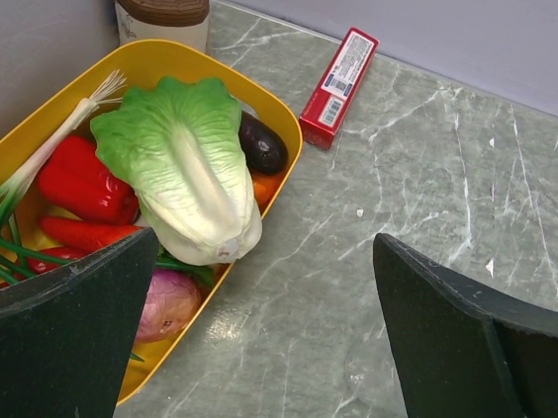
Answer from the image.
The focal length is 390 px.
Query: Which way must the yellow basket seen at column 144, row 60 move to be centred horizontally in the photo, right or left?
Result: Right
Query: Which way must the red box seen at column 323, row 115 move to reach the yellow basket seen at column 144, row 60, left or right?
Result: Left
